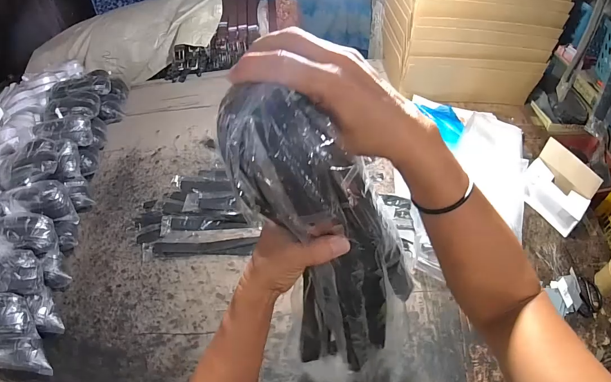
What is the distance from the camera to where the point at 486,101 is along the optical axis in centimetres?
110.6

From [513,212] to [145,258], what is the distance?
3.112 ft

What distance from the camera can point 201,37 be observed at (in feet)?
3.98

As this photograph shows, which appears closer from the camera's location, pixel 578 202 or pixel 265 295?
pixel 265 295

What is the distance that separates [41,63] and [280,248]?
5.600 feet

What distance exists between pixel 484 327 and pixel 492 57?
917mm

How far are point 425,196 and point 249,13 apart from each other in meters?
1.28

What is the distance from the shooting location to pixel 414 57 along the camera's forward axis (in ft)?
3.06

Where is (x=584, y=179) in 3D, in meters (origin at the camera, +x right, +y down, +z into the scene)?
(0.785, -0.050, 0.738)

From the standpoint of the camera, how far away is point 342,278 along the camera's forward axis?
342 millimetres

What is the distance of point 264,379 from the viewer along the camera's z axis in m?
0.62

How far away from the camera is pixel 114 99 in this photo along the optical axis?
43.54 inches

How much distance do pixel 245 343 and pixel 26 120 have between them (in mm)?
1187

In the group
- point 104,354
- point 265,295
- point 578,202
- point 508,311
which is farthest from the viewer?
point 578,202

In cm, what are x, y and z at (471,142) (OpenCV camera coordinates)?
(50.0, -15.2, 95.0)

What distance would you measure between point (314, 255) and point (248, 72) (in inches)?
6.68

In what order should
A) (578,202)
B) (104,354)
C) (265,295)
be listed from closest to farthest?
(265,295) → (104,354) → (578,202)

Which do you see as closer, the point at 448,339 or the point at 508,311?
the point at 508,311

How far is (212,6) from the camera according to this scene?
1.18m

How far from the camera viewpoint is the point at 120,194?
0.92m

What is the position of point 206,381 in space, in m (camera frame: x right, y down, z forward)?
(-0.105, 0.203, 0.319)

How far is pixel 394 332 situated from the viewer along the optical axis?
0.66 metres

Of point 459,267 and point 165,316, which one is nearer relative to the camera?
point 459,267
